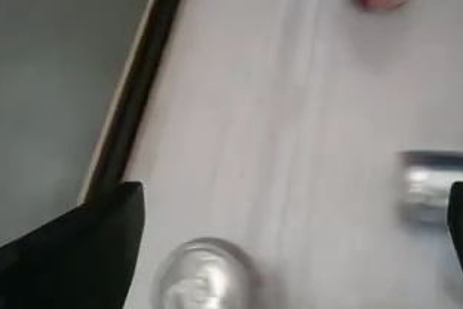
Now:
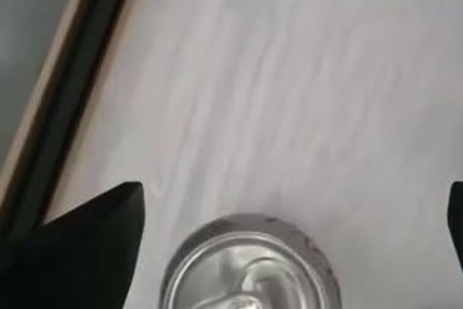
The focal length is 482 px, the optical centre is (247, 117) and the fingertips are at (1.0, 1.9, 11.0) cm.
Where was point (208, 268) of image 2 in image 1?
[179, 265]
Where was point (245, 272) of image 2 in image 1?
[199, 267]
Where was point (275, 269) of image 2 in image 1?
[215, 263]
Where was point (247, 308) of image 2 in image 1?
[199, 286]
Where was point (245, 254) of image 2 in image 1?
[199, 257]
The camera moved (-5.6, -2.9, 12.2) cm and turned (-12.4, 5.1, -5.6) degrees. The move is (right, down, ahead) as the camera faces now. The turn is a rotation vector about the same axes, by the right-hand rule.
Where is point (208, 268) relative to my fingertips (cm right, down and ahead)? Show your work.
In image 1: (179, 265)
Lens distortion: small
Without the rotation = (179, 265) rotated by (12.4, -5.1, 5.6) degrees = (129, 149)
Parallax in y = 149 - 268 = -119 px
Pixels from centre = 149 - 117 = 32 px
Depth = (focal length · move down - pixels from centre · move ahead) / parallax = (482 · (-2.9) - 32 · 12.2) / (-119) = (-1397.8 - 390.4) / (-119) = -1788.2 / (-119) = 15.0 cm
Right of the camera = (x - centre x) · depth / focal length = (208 - 247) · 15.0 / 482 = -1.2 cm
Down from the camera = (y - centre y) · depth / focal length = (268 - 117) · 15.0 / 482 = 4.7 cm
From the fingertips = (right, down, depth) - fingertips = (-1.2, 4.7, 15.0) - (1.0, 1.9, 11.0) = (-2.2, 2.8, 4.0) cm
If I closed now, would that point be between the fingertips? no
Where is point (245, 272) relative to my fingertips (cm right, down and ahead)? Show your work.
In image 1: (199, 267)
Lens distortion: small
Without the rotation = (199, 267) rotated by (12.4, -5.1, 5.6) degrees = (149, 152)
Parallax in y = 152 - 272 = -120 px
Pixels from centre = 152 - 117 = 35 px
Depth = (focal length · move down - pixels from centre · move ahead) / parallax = (482 · (-2.9) - 35 · 12.2) / (-120) = (-1397.8 - 427) / (-120) = -1824.8 / (-120) = 15.2 cm
Right of the camera = (x - centre x) · depth / focal length = (245 - 247) · 15.2 / 482 = -0.1 cm
Down from the camera = (y - centre y) · depth / focal length = (272 - 117) · 15.2 / 482 = 4.9 cm
From the fingertips = (right, down, depth) - fingertips = (-0.1, 4.9, 15.2) - (1.0, 1.9, 11.0) = (-1.1, 3.0, 4.2) cm
If I closed now, would that point be between the fingertips? no
